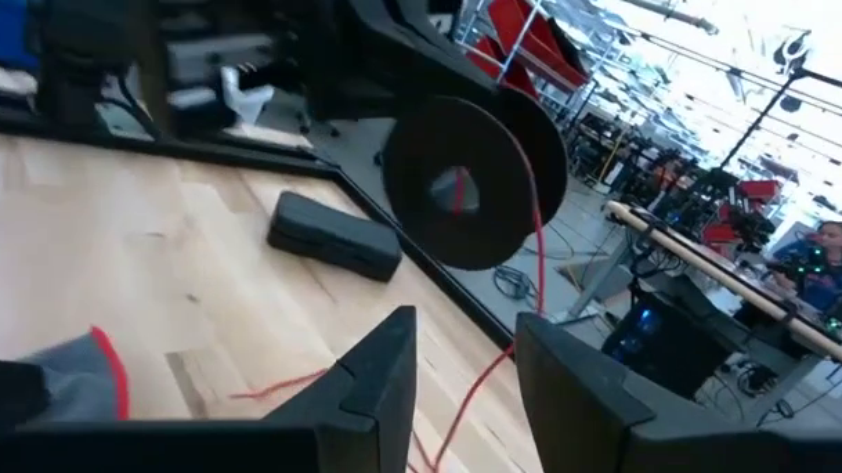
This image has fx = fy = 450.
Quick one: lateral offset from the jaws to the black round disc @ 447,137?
0.3 centimeters to the left or so.
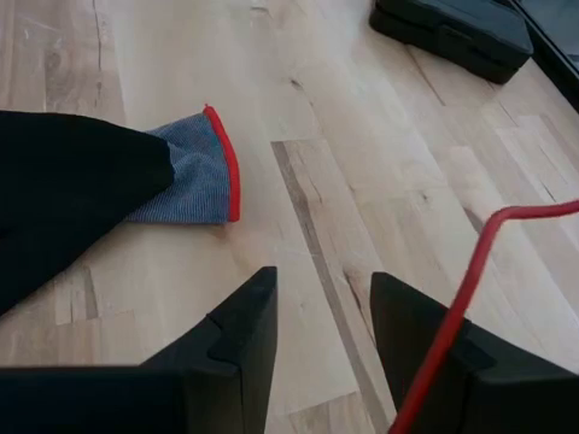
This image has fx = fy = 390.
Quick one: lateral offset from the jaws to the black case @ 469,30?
15.8 centimeters to the right or so.
